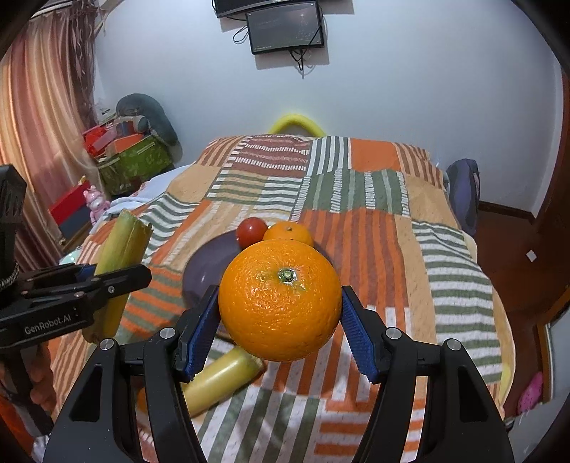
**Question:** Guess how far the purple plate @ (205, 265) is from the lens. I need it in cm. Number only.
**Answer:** 29

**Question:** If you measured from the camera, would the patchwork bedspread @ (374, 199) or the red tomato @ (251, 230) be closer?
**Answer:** red tomato

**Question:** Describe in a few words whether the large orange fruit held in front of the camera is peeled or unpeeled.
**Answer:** whole and unpeeled

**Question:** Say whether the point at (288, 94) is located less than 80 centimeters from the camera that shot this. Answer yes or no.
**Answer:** no

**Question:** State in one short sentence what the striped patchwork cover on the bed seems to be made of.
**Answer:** It seems to be made of fabric.

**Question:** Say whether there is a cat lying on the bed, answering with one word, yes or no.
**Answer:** No

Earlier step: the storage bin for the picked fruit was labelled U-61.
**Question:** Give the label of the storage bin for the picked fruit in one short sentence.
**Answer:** The storage bin was labelled U-61.

